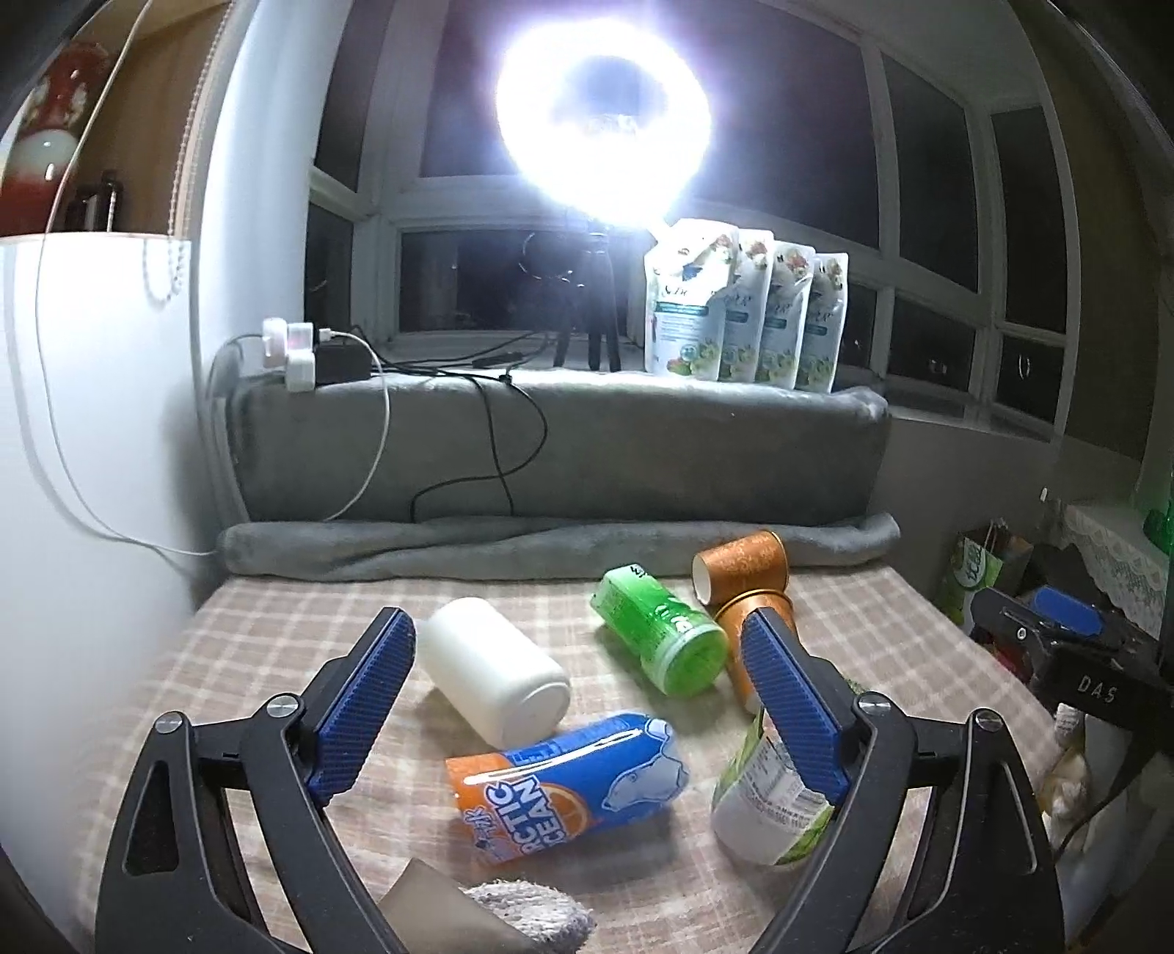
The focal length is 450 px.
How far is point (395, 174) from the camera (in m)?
0.920
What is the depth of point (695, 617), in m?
0.319
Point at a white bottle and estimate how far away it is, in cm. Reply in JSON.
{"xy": [495, 677], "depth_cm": 25.2}
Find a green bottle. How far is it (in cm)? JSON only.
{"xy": [679, 643], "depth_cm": 30.0}
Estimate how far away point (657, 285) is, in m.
0.565
